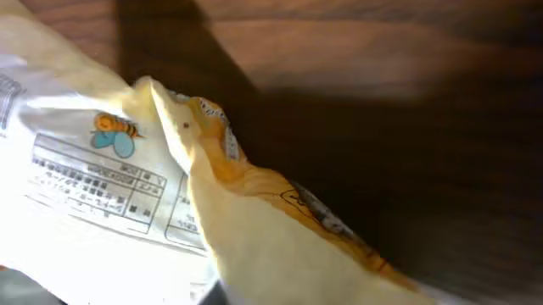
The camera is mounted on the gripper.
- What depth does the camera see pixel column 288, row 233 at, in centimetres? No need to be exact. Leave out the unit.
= 7
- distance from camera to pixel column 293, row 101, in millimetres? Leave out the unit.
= 90
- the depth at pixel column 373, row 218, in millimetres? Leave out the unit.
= 83
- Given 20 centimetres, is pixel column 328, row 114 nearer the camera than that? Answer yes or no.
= yes
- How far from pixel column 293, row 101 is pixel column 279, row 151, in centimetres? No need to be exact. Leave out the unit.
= 2
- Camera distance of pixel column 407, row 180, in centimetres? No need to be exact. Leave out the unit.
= 7
